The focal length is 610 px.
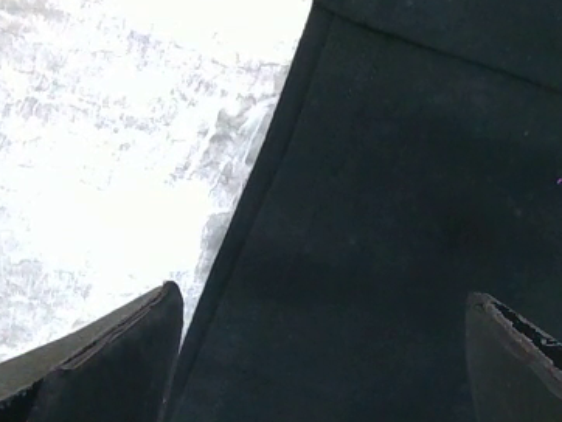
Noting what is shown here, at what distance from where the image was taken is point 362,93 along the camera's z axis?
205 mm

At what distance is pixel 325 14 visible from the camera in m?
0.201

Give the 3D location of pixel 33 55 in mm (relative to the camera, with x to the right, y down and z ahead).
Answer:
(-80, -50, 207)

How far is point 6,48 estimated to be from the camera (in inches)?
8.16

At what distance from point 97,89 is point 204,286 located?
76 mm

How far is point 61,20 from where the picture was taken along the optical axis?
0.205 metres

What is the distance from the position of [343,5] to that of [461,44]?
41 mm

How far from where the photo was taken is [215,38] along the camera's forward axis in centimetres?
20.4

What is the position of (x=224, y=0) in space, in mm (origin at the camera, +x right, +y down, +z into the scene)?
(-18, -68, 202)

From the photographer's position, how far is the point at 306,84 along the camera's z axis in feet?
0.675

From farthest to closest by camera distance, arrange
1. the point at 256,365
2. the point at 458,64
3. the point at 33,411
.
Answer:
the point at 256,365 → the point at 458,64 → the point at 33,411

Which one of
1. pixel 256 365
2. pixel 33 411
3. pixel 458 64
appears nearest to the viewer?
pixel 33 411

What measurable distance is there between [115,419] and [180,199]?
111mm

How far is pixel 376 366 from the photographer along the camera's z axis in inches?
8.82

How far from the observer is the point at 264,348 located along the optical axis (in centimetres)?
22.4

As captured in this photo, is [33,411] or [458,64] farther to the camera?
[458,64]

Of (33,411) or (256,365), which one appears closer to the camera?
(33,411)

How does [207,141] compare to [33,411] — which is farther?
[207,141]

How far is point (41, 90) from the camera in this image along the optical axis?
0.209 meters

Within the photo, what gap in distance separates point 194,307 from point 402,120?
9.9cm

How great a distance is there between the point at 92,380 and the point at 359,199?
0.128 metres

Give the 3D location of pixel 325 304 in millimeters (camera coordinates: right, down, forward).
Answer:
(16, 34, 220)

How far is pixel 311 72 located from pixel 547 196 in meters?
0.094
